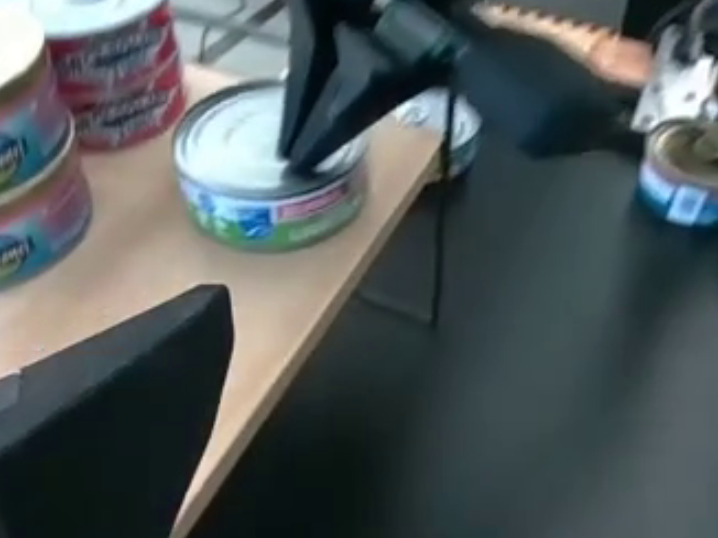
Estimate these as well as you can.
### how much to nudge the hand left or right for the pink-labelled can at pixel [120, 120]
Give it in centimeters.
Left 16.1 cm

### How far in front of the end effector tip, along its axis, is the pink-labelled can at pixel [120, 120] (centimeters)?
22.9 cm

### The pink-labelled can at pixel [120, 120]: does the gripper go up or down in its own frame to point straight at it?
Down

